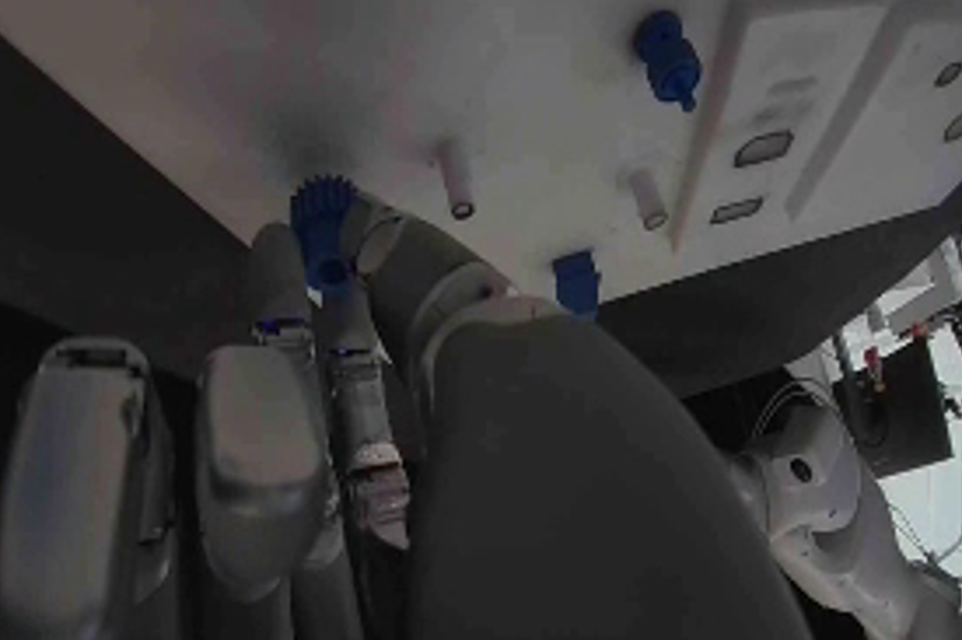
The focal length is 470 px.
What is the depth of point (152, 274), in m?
0.161
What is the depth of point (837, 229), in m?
0.216
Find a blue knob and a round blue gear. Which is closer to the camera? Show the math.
Blue knob: at (669, 61), depth ≈ 10.0 cm
Round blue gear: at (320, 201), depth ≈ 12.6 cm
Compare the depths: 10.0 < 12.6
Closer to the camera: blue knob
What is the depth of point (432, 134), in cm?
12.9
